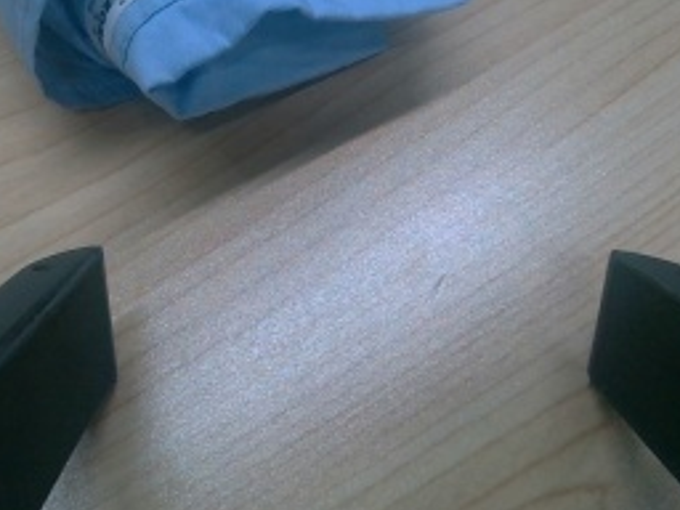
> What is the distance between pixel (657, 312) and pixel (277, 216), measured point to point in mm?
approximately 67 millimetres
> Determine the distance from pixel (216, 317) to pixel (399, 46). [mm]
approximately 79 millimetres
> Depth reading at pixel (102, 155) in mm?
approximately 120 millimetres
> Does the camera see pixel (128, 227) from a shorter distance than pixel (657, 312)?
no
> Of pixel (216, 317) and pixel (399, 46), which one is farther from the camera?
pixel (399, 46)
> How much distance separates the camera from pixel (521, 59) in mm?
approximately 138 millimetres
